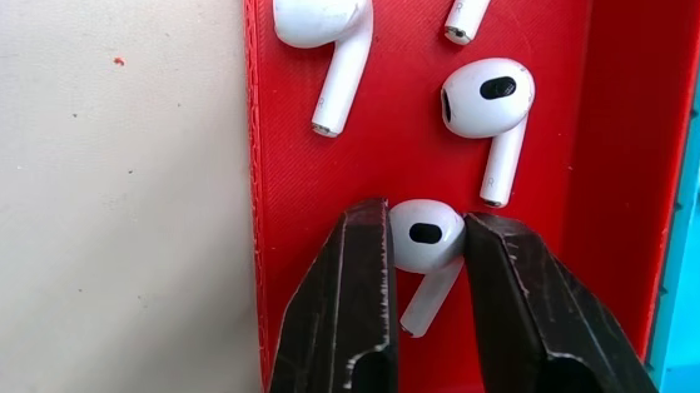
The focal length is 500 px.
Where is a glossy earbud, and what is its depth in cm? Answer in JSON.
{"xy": [488, 95], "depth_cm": 9.3}
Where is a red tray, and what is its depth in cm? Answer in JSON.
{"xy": [600, 5], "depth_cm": 10.0}
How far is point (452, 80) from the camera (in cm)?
9.7
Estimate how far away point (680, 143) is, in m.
0.082
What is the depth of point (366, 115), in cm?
10.1
